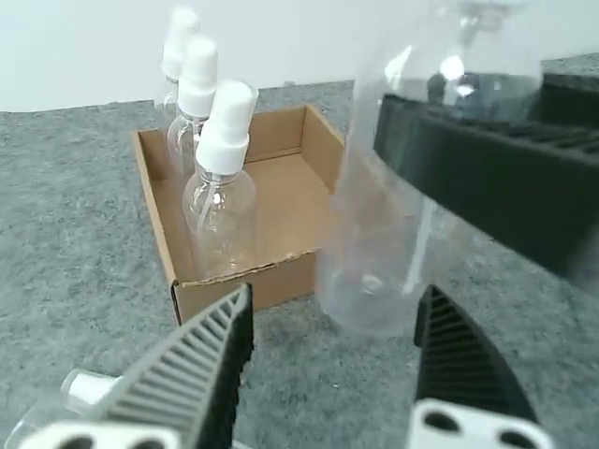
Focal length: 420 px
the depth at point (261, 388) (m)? About 0.253m.
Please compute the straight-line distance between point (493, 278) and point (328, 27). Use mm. About 382mm.
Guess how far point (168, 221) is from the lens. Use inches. About 14.7in.
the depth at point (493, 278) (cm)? About 33.1cm.
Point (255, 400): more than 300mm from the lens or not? No.
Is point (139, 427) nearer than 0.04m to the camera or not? No.
